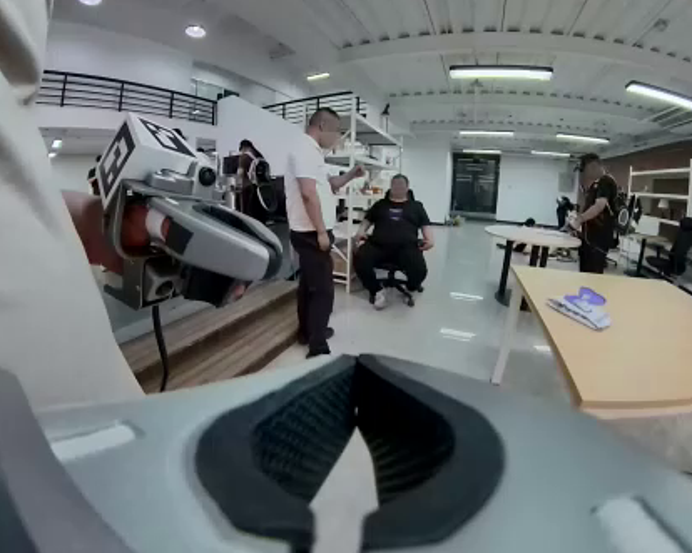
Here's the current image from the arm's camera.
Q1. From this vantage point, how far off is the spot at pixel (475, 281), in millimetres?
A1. Around 3086 millimetres.

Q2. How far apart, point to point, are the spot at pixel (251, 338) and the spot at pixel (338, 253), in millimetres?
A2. Around 1331 millimetres.

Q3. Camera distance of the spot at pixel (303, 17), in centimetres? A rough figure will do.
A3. The camera is 165 centimetres from the spot at pixel (303, 17).

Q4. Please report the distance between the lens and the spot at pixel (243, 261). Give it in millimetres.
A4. Estimated at 158 millimetres.

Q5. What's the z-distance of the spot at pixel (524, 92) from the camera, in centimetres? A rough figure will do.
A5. Somewhere near 292 centimetres.

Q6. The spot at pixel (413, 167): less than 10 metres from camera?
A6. yes

